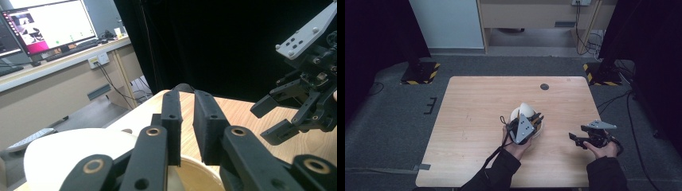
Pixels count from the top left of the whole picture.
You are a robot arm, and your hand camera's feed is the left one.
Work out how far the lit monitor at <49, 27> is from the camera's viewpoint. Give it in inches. 57.2 inches.
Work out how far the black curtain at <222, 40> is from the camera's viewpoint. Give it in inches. 44.0 inches.
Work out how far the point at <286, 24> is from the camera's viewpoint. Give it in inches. 32.6 inches.
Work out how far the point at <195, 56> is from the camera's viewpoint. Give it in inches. 52.9 inches.
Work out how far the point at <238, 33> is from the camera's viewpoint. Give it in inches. 40.0 inches.
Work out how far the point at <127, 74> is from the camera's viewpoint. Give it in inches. 64.5 inches.
